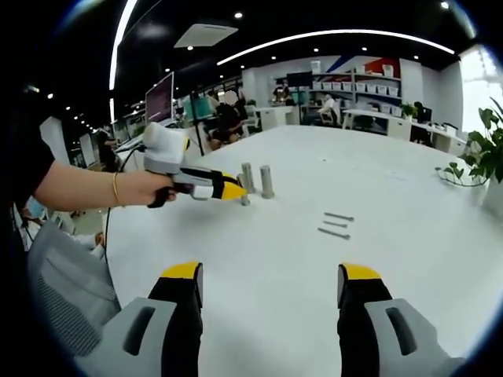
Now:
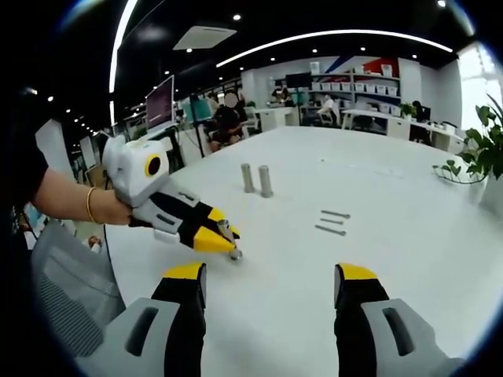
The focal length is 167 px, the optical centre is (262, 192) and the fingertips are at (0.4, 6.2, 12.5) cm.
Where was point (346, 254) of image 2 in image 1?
[349, 258]
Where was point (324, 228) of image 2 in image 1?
[327, 232]
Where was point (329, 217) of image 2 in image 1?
[332, 220]
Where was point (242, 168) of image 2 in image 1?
[243, 167]
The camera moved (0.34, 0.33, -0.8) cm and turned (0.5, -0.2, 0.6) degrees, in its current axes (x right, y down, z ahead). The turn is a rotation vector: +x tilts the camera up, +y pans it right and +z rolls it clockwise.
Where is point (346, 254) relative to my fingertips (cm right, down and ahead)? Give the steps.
In image 1: (349, 258)
Lens distortion: too large to triangulate
Depth by eye ≈ 19.6 cm
Right of the camera ≈ 11.5 cm
Down from the camera ≈ 8.6 cm
From the fingertips = (right, down, depth) - fingertips = (11.5, 8.6, 19.6) - (0.4, 6.2, 12.5) = (11.1, 2.4, 7.1) cm
Would closing now pinch that exact spot? no
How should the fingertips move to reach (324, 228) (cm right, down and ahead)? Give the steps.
In image 1: (327, 232)
Lens distortion: small
With the camera's turn undone = (327, 232) rotated by (-0.5, 0.2, -0.6) degrees = (328, 233)
Shift in y = 233 - 228 = 5 px, too small to triangulate
Depth by eye ≈ 24.7 cm
Right of the camera ≈ 9.8 cm
Down from the camera ≈ 5.8 cm
From the fingertips = (right, down, depth) - fingertips = (9.8, 5.8, 24.7) - (0.4, 6.2, 12.5) = (9.4, -0.4, 12.2) cm
Would closing now pinch that exact spot? no
